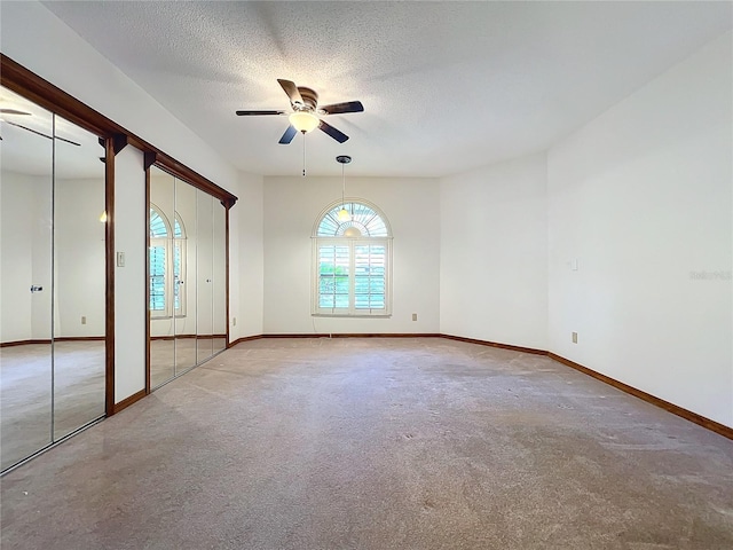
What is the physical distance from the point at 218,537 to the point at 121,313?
7.02ft

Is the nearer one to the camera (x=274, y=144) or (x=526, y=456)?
(x=526, y=456)

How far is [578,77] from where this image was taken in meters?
2.98

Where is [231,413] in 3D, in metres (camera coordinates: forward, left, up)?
(2.90, 1.10, -1.13)

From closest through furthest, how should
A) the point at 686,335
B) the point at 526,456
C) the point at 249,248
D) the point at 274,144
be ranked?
the point at 526,456
the point at 686,335
the point at 274,144
the point at 249,248

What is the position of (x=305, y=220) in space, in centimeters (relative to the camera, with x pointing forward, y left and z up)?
(614, 106, 94)

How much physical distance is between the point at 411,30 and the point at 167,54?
1.81 metres

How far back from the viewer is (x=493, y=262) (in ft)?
18.0

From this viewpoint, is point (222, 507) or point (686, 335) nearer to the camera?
point (222, 507)

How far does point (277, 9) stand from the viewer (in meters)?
2.21

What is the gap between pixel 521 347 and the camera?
5.11 m

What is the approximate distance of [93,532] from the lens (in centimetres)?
157

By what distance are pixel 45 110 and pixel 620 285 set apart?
4852 millimetres

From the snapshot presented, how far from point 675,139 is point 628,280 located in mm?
1260

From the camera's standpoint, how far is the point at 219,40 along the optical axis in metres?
2.49

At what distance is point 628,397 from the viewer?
3.27m

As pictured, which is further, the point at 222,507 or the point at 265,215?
the point at 265,215

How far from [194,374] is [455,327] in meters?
4.01

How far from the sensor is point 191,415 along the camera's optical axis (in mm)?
2846

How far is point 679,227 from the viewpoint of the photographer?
2.85 metres

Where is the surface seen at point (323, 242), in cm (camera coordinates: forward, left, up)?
(618, 75, 57)

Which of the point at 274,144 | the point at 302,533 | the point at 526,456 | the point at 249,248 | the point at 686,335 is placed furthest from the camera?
the point at 249,248

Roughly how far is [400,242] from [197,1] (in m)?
4.50
